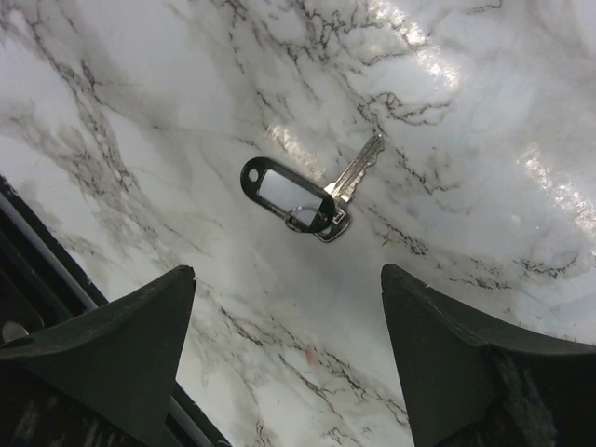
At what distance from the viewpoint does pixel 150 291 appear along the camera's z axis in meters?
0.112

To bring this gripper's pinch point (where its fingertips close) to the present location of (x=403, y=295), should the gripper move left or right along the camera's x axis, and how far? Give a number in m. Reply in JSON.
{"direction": "right", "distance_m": 0.038}

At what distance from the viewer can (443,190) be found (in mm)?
149

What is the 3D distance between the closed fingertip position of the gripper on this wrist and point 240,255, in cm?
4.7

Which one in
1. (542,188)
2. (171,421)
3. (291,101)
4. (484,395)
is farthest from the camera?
(171,421)

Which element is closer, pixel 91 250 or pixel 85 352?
pixel 85 352

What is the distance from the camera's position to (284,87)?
15.9 centimetres

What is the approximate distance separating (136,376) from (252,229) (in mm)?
97

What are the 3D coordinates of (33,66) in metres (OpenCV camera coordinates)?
(-0.150, -0.089, 0.203)

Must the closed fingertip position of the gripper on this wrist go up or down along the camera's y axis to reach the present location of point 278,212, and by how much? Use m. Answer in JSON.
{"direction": "up", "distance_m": 0.026}

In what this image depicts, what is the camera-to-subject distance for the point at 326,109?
0.156 m

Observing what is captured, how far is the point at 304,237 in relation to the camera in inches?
6.88

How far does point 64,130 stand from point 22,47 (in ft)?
0.162

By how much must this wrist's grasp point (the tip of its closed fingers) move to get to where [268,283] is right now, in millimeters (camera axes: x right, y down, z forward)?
(-10, 10, 39)

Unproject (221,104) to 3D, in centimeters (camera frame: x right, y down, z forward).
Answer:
(-3.7, -5.7, 17.1)

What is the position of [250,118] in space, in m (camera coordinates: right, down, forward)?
(-0.023, -0.049, 0.168)

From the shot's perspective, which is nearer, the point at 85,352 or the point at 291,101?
the point at 85,352

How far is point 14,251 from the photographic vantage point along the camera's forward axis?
0.250 metres

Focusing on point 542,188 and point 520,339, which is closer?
point 520,339

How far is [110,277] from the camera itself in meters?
0.226

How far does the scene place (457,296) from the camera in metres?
0.158

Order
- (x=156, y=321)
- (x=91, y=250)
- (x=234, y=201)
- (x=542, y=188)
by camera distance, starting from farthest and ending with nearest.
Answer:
(x=91, y=250)
(x=234, y=201)
(x=542, y=188)
(x=156, y=321)

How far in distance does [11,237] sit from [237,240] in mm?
179

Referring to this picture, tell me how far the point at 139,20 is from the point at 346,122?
114 millimetres

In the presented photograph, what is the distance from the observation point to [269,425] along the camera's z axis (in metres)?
0.213

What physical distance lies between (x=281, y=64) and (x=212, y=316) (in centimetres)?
13.6

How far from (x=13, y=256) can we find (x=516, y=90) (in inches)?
12.20
